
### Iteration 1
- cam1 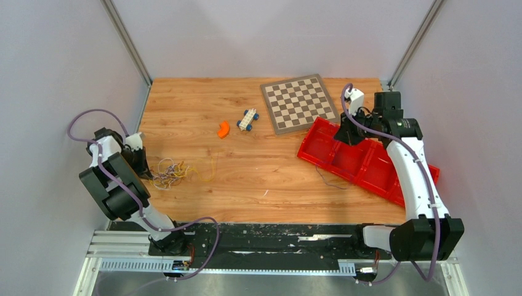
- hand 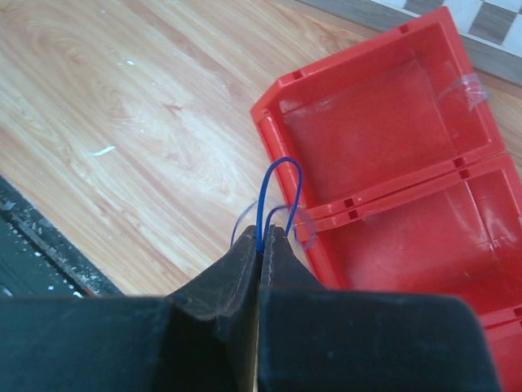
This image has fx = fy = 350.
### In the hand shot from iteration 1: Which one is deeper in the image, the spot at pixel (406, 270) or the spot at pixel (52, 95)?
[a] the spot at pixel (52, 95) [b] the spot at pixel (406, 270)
[a]


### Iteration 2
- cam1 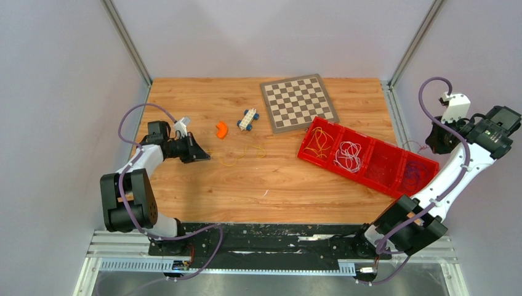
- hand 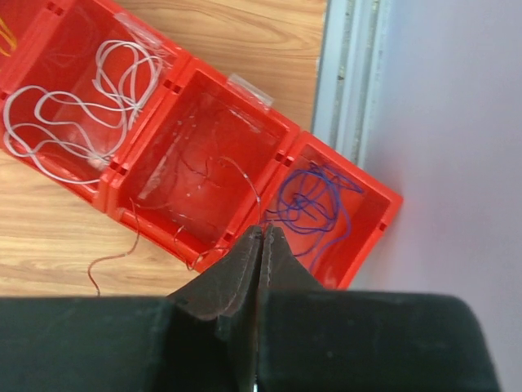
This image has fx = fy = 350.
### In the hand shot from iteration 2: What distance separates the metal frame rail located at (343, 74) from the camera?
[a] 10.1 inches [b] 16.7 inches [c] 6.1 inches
[b]

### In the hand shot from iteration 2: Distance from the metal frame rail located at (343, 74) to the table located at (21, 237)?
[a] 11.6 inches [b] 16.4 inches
[b]

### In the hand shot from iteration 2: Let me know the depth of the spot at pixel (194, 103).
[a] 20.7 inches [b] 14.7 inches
[b]

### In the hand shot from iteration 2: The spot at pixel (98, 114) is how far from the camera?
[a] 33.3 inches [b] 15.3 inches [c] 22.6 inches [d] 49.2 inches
[b]

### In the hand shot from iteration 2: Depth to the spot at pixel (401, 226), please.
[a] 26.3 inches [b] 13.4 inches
[b]

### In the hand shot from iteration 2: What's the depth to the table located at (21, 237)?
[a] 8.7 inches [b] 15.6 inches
[b]

